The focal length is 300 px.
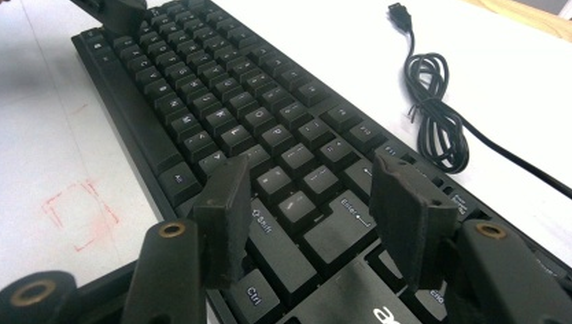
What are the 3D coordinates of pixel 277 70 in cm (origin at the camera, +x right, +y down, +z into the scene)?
(-0.6, -6.4, 20.7)

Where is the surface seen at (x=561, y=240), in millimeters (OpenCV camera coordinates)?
(141, 40, 152)

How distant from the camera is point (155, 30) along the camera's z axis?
0.839ft

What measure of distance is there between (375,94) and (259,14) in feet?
0.522

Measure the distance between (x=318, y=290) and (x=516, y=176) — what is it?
14.2cm

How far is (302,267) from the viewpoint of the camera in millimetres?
124

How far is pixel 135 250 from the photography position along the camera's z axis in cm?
15.0

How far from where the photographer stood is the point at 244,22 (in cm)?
29.6

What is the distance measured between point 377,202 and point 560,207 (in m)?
0.139

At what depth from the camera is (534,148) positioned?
191mm

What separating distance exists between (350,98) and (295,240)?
127mm

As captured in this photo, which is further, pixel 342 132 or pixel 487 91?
pixel 487 91

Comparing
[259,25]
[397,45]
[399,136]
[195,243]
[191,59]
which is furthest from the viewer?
[259,25]

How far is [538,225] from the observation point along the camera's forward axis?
0.514ft

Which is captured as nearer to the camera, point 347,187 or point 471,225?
point 471,225

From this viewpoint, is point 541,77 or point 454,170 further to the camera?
point 541,77

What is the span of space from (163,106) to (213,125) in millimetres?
40

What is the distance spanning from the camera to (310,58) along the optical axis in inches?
10.03

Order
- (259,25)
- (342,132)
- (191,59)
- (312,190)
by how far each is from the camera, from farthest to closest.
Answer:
(259,25) > (191,59) > (342,132) > (312,190)

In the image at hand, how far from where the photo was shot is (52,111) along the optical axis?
0.712ft

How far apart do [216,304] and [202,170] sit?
0.218 ft

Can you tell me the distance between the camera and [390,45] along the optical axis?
0.872 feet

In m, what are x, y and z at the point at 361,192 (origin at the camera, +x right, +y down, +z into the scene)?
(0.037, 0.015, 0.146)
